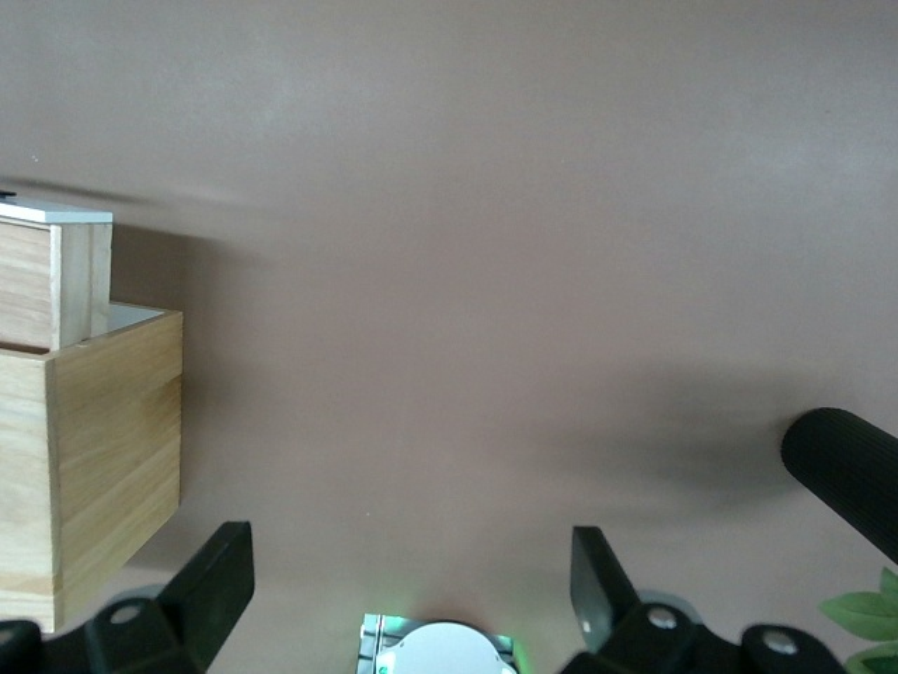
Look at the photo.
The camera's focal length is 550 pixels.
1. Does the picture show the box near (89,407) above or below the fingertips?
above
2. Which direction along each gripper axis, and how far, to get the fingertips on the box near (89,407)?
30.9 cm to the left, 3.8 cm down and 31.5 cm forward
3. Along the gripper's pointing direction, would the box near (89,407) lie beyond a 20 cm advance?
yes
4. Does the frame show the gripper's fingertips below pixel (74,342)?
yes
